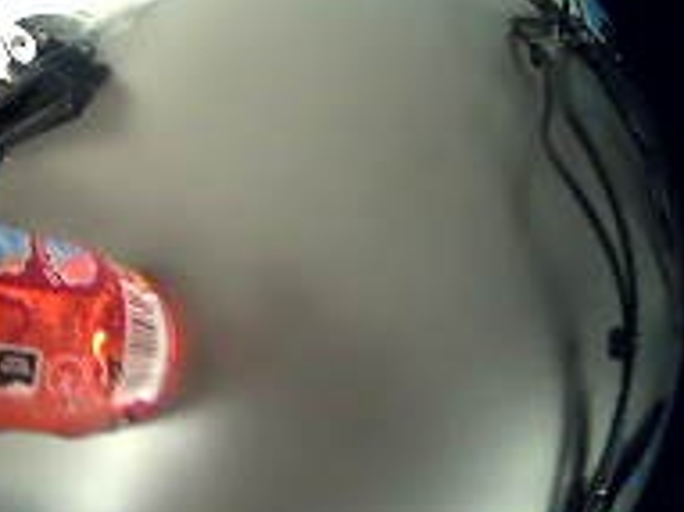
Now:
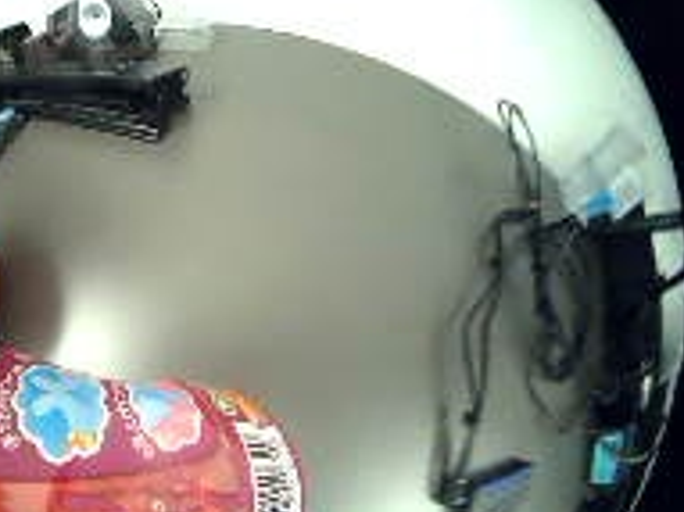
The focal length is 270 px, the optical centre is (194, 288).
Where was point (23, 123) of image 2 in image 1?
[1, 156]
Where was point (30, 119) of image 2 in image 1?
[5, 151]
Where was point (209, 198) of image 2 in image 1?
[116, 133]
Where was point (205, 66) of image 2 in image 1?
[131, 37]
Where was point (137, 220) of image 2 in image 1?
[57, 186]
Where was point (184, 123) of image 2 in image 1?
[103, 87]
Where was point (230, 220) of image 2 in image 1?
[134, 140]
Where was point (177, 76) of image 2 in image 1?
[79, 52]
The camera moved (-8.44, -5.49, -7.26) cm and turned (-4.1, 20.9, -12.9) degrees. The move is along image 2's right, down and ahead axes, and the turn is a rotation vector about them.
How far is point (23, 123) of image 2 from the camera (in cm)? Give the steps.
Match in image 1: (1, 156)
Lens distortion: too large to triangulate
Depth: about 22.5 cm
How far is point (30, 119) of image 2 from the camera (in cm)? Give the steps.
Match in image 1: (5, 151)
Lens distortion: too large to triangulate
Depth: about 22.6 cm
